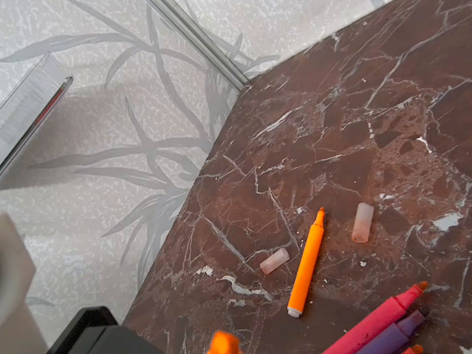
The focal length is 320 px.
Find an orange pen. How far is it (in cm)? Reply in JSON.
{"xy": [312, 246], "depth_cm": 35.8}
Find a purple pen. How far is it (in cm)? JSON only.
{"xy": [391, 339], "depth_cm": 24.7}
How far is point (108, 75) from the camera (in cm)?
72.5
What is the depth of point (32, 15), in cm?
64.8
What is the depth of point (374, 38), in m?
0.489
